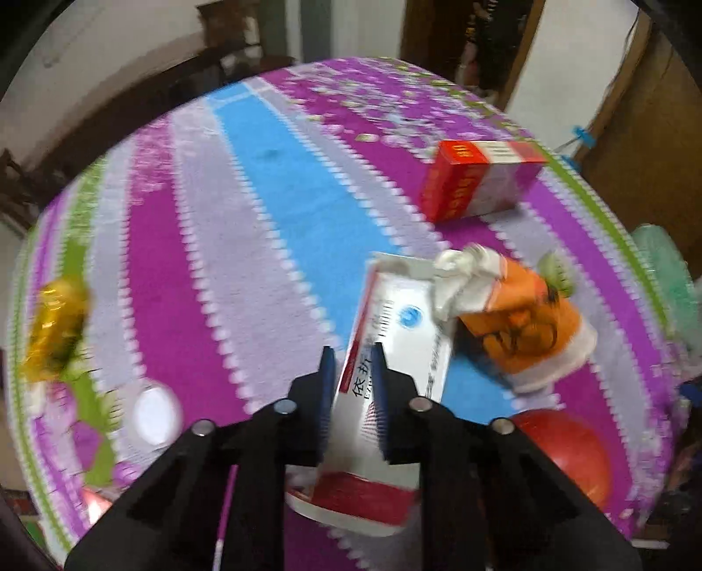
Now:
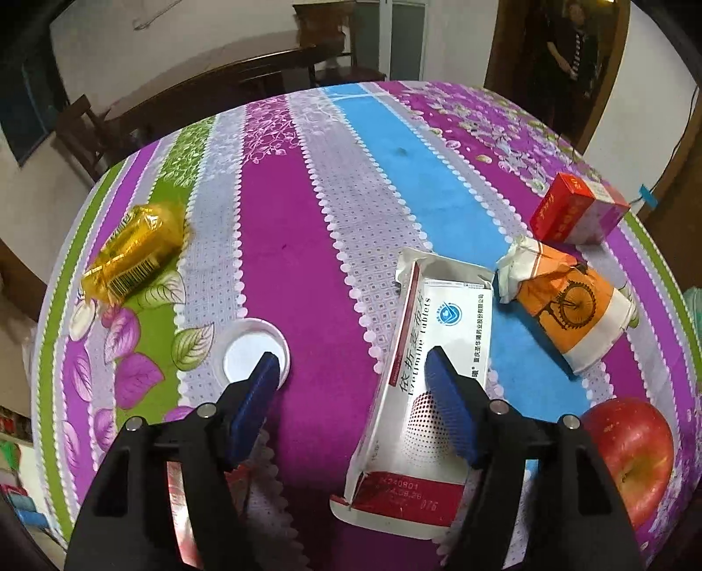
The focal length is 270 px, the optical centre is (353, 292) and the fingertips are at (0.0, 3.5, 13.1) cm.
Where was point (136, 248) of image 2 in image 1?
[52, 329]
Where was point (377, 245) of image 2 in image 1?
[235, 276]
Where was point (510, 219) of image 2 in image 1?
[392, 205]
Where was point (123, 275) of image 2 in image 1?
[52, 353]
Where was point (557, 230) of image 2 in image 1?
[449, 208]
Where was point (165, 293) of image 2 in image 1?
[83, 362]
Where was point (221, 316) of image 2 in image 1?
[125, 377]
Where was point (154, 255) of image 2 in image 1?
[67, 330]
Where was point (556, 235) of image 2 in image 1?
[449, 212]
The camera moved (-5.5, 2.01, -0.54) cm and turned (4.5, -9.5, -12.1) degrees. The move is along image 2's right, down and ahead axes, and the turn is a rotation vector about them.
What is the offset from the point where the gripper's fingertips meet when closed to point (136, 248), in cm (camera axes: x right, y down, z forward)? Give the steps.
In image 1: (52, 329)
Lens distortion: too large to triangulate
Depth ≈ 13.8 cm
Right of the camera ≈ -14.8 cm
Down from the camera ≈ -3.0 cm
Offset = (right, down, depth) − fingertips = (-14.8, -3.0, 13.8) − (0.0, 3.5, 13.1) = (-14.8, -6.5, 0.7) cm
Would closing now pinch that exact spot? no
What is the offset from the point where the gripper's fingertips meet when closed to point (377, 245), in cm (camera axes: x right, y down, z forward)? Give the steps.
In image 1: (235, 276)
Lens distortion: small
Corrected for the turn = (235, 276) rotated by (-4.5, 9.5, 12.1) degrees = (289, 279)
Parallax in x = 289 − 377 = -88 px
Pixels from centre = 289 − 353 = -64 px
Depth = (focal length × move right − pixels from centre × move ahead) / parallax = (270 × (-5.5) − (-64) × (-0.54)) / (-88) = (-1485 − 34.56) / (-88) = -1519.56 / (-88) = 17.3 cm
Right of the camera = (x − centre x) × depth / focal length = (377 − 353) × 17.3 / 270 = 1.5 cm
Down from the camera = (y − centre y) × depth / focal length = (245 − 292) × 17.3 / 270 = -3.0 cm
Offset = (right, down, depth) − fingertips = (1.5, -3.0, 17.3) − (0.0, 3.5, 13.1) = (1.5, -6.5, 4.2) cm
Would closing now pinch that exact spot? no
